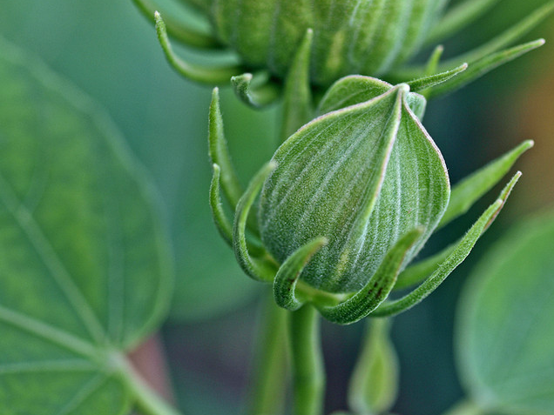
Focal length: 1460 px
<question>Which one is deeper in the image, the sepal at (354,184) or the flower stem at (270,361)?</question>
<answer>The flower stem.</answer>
<question>Roughly how far is the sepal at (354,184) from the flower stem at (270,361) in the actual scene?</question>
<answer>Approximately 5.6 centimetres.</answer>
